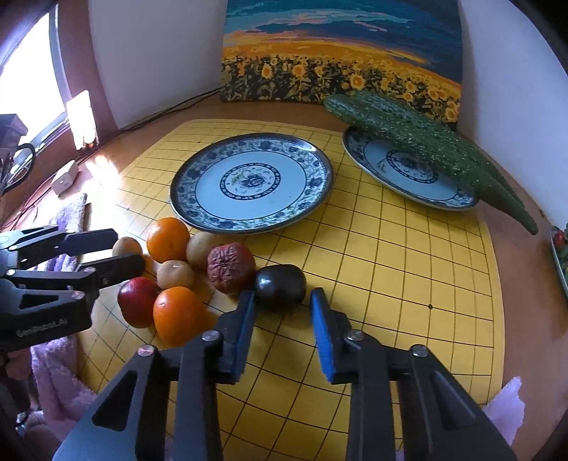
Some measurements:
Prompt: How wide do my fingers need to spread to hold the dark avocado located at column 280, row 284? Measure in inches. A rough figure will do. Answer in JSON.
Response: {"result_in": 1}

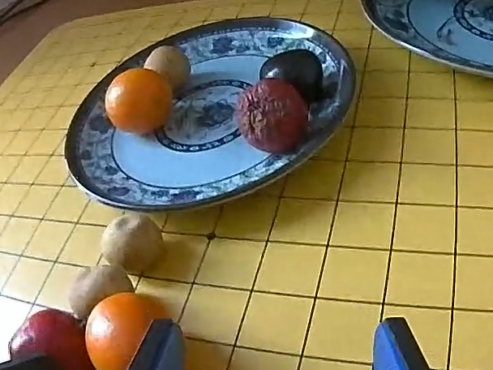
Prompt: How wide do my fingers need to spread to hold the wrinkled red fruit located at column 269, row 112? Measure in inches. A rough figure will do. Answer in JSON.
Response: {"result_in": 1}

